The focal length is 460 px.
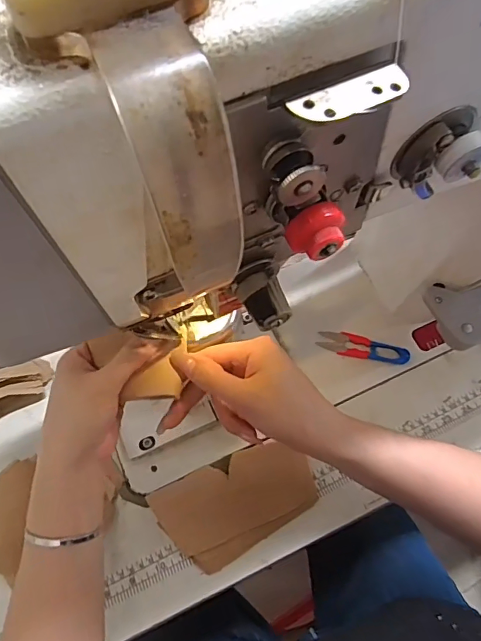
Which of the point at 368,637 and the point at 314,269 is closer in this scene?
the point at 368,637

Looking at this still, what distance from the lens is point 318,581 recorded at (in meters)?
0.61

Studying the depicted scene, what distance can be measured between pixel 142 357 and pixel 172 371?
0.02 m

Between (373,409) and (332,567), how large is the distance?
0.24 meters

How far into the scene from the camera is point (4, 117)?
0.358ft

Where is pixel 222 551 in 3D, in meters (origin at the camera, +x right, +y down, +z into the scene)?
(-0.017, 0.226, 0.449)

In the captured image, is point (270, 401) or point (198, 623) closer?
point (270, 401)

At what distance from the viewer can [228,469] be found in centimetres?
47.7

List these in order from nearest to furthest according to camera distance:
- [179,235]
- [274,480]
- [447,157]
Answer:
[179,235], [447,157], [274,480]

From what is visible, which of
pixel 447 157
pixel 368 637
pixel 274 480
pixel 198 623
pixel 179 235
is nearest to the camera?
pixel 179 235

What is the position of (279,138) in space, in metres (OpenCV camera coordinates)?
(0.013, -0.058, 0.148)

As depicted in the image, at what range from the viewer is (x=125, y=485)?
48.1cm

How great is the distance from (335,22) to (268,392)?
23.7cm

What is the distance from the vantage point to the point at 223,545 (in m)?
0.45

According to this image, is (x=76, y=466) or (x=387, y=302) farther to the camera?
(x=387, y=302)

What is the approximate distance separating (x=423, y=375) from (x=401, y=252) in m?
0.14

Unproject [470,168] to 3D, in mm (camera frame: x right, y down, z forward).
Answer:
(98, -65, 197)

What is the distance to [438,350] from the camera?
52.1cm

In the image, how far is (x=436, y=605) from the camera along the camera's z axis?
0.32 meters

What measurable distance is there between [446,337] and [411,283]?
0.237 feet

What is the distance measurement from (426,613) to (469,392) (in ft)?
0.86

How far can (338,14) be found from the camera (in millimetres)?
124

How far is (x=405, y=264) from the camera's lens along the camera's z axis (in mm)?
485
